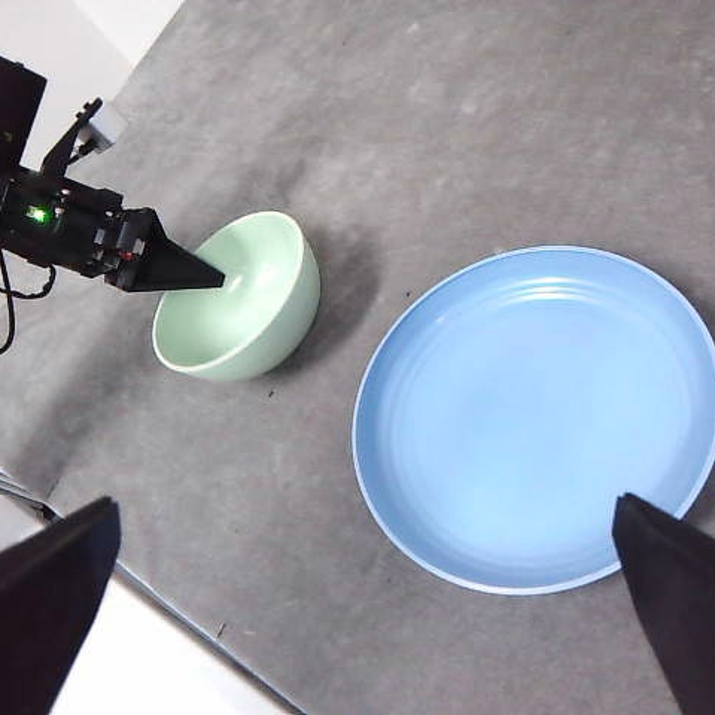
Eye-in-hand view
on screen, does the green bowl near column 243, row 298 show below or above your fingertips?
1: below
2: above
2: above
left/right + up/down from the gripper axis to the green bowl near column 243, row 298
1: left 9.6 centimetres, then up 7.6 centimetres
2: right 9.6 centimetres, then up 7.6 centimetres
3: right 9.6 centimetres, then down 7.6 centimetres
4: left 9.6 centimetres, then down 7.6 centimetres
4: left 9.6 centimetres, then down 7.6 centimetres
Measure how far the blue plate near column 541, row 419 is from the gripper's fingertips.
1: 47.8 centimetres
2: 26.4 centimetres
2: 26.4 centimetres
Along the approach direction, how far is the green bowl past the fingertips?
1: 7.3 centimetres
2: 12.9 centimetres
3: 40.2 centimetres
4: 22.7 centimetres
3: 40.2 centimetres
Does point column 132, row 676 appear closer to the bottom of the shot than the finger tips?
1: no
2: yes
2: yes
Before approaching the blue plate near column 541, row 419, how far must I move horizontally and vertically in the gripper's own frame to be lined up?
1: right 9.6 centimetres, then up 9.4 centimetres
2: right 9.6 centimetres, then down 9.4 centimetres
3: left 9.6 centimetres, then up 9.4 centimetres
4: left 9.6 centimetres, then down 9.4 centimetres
2: right 9.6 centimetres, then down 9.4 centimetres
